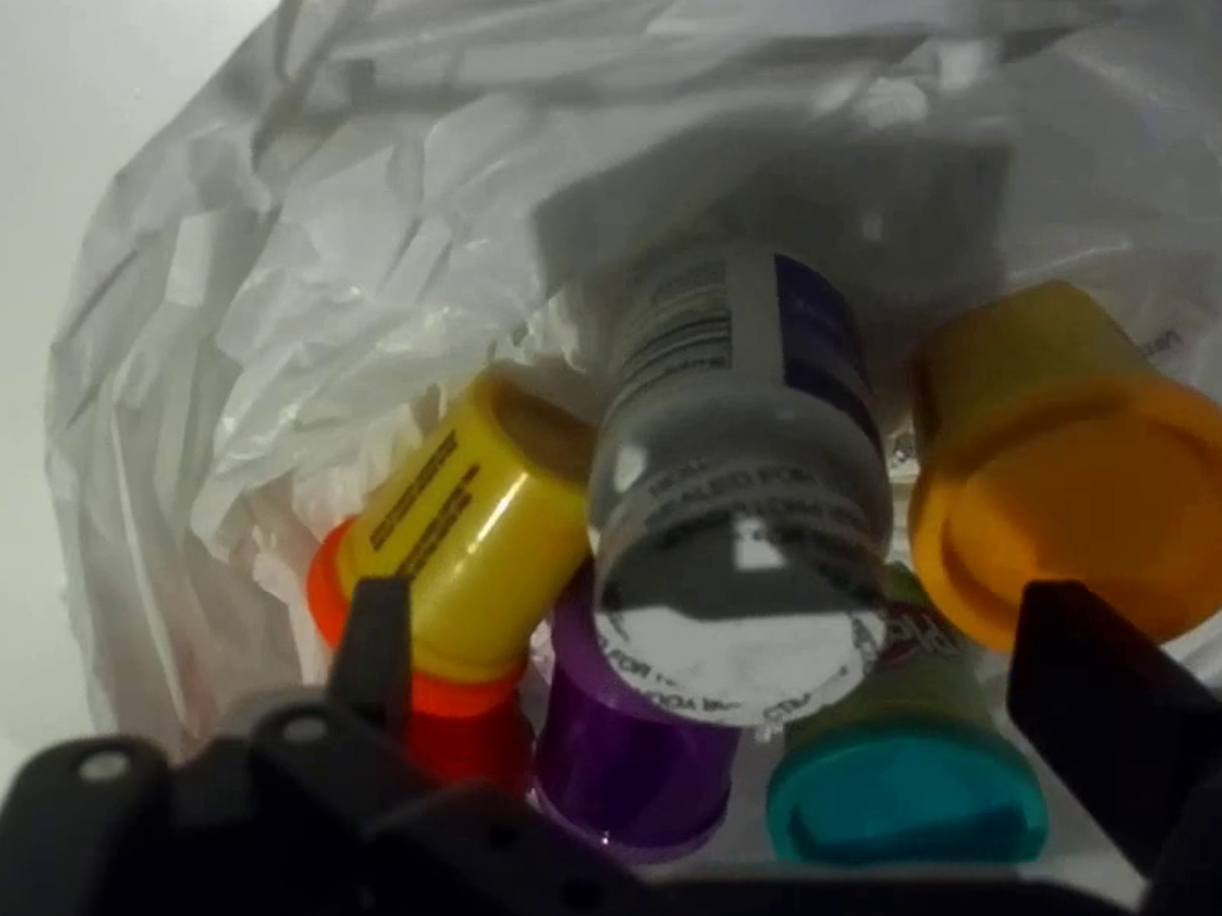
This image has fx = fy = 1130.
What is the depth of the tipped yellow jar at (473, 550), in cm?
22.1
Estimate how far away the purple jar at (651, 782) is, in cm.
25.0
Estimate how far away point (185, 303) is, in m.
0.197
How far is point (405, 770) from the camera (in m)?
0.108
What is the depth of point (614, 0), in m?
0.141
